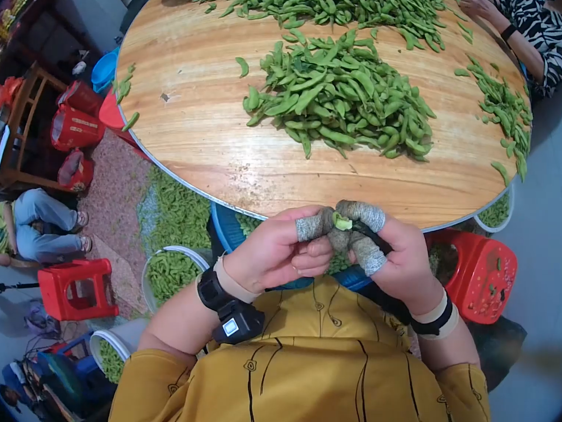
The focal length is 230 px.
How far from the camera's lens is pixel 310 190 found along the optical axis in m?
0.291

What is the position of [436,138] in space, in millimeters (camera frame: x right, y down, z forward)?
(241, -109, 279)

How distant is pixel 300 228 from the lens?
215 millimetres

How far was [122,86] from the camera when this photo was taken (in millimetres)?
338

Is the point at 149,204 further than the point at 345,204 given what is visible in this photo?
Yes

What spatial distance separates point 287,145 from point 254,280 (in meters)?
0.179

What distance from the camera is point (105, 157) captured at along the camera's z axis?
120.7cm

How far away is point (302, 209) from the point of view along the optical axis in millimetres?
238

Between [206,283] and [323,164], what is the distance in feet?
0.687

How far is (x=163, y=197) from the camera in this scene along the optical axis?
1118mm

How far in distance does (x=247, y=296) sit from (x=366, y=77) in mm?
303

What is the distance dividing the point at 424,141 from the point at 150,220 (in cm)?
128.0

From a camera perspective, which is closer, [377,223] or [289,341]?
[377,223]

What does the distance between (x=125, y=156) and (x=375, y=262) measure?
5.060 feet

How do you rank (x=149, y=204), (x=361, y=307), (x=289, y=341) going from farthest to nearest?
(x=149, y=204) > (x=361, y=307) > (x=289, y=341)

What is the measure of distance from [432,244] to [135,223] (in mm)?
1815

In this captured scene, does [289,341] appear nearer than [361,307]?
Yes

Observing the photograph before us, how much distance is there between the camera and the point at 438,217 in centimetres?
27.1

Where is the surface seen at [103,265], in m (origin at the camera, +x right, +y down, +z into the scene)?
(-1.167, 0.372, 1.129)

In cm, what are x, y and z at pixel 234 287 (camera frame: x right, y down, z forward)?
(-5.2, 8.5, 24.0)

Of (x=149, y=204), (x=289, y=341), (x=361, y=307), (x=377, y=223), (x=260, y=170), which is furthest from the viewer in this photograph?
(x=149, y=204)

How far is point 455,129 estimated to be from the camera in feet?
0.908

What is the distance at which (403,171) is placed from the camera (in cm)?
28.1
